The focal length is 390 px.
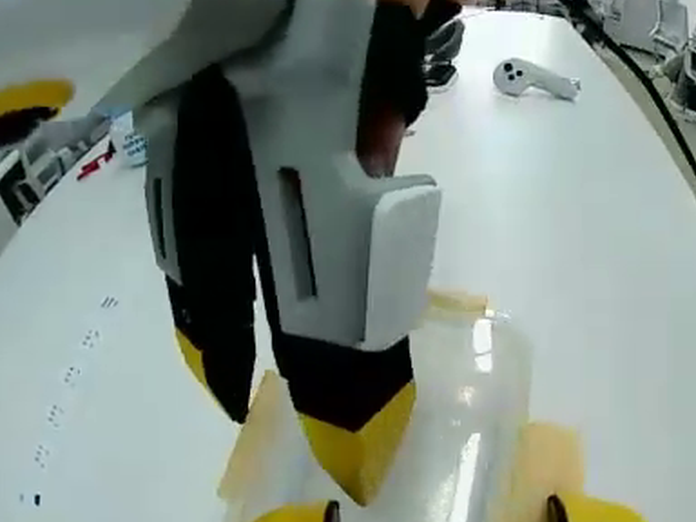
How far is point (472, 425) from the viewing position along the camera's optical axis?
19.7 cm

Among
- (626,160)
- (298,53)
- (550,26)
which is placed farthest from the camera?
(550,26)

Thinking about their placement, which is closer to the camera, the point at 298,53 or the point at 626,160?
the point at 298,53

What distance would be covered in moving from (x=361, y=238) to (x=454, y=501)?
17.4 centimetres

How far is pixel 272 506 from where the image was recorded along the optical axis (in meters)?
0.185

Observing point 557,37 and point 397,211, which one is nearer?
point 397,211

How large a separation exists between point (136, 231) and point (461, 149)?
394 millimetres

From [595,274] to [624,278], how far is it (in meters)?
0.027

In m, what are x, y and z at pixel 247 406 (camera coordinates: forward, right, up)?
(0.148, -0.044, -0.057)

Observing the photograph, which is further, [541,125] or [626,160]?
[541,125]

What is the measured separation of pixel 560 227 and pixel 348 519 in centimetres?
28.3

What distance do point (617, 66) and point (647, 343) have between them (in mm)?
4146

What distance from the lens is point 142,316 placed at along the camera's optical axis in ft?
1.041

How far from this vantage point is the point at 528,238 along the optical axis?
0.293m

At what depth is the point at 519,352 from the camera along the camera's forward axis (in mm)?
223

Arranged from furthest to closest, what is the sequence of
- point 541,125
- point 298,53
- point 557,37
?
point 557,37 > point 541,125 > point 298,53

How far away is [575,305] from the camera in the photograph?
0.239 meters

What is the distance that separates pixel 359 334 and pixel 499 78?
583 mm

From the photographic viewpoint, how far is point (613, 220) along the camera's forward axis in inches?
11.59

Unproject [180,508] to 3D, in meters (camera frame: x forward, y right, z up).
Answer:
(0.193, -0.120, -0.147)

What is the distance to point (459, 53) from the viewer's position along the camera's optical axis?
70.0cm

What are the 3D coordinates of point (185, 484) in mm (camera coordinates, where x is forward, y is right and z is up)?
(204, -116, -135)

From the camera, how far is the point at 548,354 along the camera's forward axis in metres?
0.217
